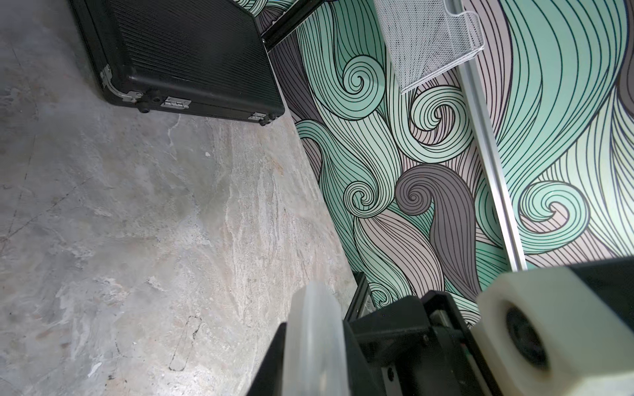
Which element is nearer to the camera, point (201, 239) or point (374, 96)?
point (201, 239)

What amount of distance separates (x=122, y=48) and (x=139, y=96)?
0.148 feet

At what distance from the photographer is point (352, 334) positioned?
0.277 feet

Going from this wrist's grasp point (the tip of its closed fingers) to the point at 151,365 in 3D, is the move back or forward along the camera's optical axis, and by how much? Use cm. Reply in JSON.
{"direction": "forward", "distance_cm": 14.6}

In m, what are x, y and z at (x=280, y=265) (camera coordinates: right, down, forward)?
(-0.064, 0.117, 0.442)

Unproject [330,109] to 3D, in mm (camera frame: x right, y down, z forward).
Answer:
(52, -251, 638)

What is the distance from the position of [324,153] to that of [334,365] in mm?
645

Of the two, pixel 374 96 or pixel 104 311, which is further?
pixel 374 96

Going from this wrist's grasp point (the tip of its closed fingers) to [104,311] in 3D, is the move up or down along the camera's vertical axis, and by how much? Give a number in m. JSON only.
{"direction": "down", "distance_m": 0.051}

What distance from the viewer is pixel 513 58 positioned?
451mm

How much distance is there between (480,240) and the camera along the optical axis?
1.901ft

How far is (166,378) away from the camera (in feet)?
0.818

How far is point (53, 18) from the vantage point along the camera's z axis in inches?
9.75

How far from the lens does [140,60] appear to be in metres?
0.250

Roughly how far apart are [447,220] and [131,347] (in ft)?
2.204

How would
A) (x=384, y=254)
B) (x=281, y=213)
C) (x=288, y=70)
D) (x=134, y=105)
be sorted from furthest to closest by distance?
(x=384, y=254) > (x=288, y=70) > (x=281, y=213) > (x=134, y=105)

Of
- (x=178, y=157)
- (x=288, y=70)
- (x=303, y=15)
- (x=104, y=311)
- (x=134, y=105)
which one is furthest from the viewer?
(x=288, y=70)

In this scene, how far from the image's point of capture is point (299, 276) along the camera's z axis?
483 millimetres

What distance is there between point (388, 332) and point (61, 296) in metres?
0.283

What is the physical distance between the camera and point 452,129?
0.533 metres

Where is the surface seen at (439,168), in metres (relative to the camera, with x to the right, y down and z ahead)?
(0.325, -0.082, 0.571)

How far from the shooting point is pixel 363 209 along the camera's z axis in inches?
27.23

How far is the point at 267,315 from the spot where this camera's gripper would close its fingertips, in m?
0.329

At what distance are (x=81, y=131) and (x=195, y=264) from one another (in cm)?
19.0

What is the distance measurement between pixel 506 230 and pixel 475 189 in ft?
0.362

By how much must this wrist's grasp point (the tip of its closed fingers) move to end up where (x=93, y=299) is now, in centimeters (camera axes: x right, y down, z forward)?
(-21.6, 3.9, 12.3)

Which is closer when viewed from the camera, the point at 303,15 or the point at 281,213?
the point at 281,213
